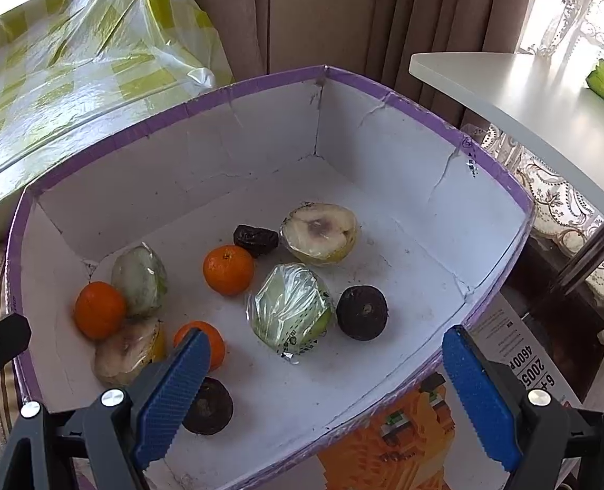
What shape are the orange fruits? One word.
Round
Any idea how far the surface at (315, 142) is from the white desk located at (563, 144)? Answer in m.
approximately 0.268 meters
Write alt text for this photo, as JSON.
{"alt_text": "Assorted fruit, some wrapped in plastic, in a white box with purple edges, with blue-padded gripper fingers in front"}
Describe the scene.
A white box with purple edging holds a mix of fruit, including small orange citrus, dark round fruit and some pieces wrapped in clear plastic. Two blue-padded gripper fingers reach in from the bottom of the view. Around the box are a yellow-green checked cover, brown curtains and a white tabletop.
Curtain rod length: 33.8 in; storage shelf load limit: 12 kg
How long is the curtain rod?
33.8 in
